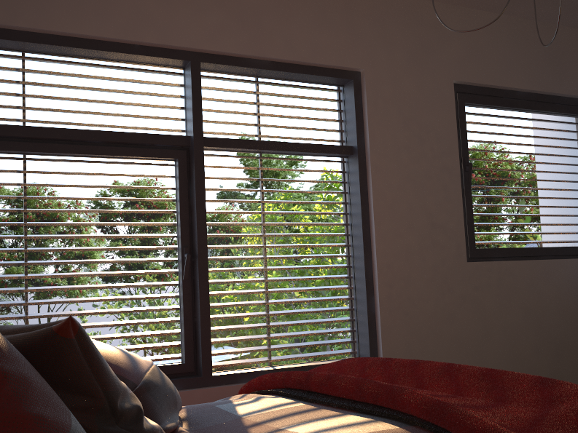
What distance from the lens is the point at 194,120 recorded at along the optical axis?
3.77m

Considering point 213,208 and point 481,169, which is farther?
point 481,169

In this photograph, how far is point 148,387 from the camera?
5.91 ft

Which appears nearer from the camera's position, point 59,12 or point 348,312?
point 59,12

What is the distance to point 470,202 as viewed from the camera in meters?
4.56

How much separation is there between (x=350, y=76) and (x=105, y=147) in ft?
5.43

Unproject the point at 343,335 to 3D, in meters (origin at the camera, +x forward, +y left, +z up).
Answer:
(4.14, -0.35, -0.77)

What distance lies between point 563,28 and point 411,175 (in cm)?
200

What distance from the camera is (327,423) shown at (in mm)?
1746

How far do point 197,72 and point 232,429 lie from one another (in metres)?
2.46

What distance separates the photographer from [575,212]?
5.02 metres

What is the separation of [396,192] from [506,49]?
1547mm

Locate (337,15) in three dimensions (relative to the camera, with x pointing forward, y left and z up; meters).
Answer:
(4.22, -0.32, 1.30)

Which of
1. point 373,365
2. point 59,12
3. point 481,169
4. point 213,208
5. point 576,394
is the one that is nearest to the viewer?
point 576,394

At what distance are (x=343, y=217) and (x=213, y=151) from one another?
0.97 meters

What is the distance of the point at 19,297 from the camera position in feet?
11.1

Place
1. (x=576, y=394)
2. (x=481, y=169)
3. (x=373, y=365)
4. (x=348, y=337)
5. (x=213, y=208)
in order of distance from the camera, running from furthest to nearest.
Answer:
1. (x=481, y=169)
2. (x=348, y=337)
3. (x=213, y=208)
4. (x=373, y=365)
5. (x=576, y=394)

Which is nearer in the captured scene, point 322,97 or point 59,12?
point 59,12

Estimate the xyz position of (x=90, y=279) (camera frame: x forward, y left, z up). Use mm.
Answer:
(3527, 1083, -342)

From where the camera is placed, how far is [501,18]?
4.84 metres

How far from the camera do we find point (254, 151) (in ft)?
13.2

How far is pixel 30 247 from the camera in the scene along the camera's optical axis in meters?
3.42

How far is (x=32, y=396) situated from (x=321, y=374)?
1.39 metres
